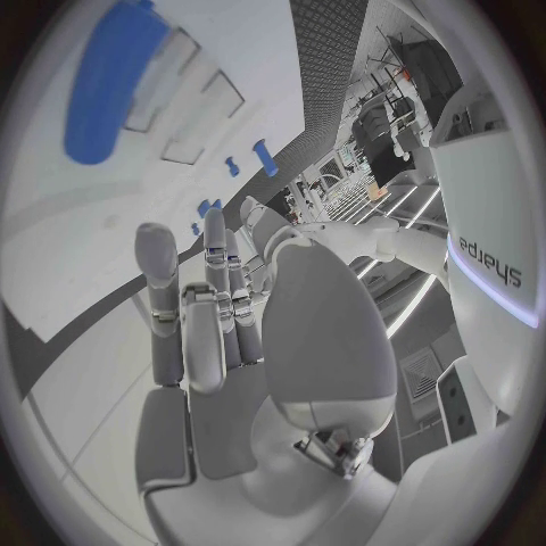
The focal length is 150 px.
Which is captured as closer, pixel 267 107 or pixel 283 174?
pixel 267 107

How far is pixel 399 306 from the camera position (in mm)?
2312

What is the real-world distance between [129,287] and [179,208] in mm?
248

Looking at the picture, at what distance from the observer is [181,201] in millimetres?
176

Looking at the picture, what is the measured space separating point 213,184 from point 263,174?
0.573ft

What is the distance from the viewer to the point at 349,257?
388 mm

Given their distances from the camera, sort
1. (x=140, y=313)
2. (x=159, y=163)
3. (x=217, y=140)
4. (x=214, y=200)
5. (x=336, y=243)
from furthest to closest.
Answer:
(x=140, y=313)
(x=336, y=243)
(x=214, y=200)
(x=217, y=140)
(x=159, y=163)

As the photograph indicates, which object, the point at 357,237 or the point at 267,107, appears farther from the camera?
the point at 357,237

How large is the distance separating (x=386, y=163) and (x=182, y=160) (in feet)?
9.68

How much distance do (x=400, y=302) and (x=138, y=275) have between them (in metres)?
3.61

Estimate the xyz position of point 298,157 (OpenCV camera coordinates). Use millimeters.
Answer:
(91, -267, 393)

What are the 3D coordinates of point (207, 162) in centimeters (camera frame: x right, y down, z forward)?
(-6.7, -10.0, 14.9)

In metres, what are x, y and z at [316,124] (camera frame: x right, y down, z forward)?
(0.106, -0.252, 0.259)

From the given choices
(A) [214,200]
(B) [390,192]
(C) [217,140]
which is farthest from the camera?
(B) [390,192]

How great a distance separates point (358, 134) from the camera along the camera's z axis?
1.38 meters

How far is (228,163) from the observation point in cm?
17.6

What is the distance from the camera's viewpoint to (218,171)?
18.5 centimetres

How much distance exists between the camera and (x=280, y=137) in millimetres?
215

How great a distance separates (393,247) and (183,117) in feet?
1.71

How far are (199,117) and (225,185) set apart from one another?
0.505 ft

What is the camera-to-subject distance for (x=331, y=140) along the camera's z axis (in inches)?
16.48

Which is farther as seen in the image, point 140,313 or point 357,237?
point 140,313

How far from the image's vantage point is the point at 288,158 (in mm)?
353
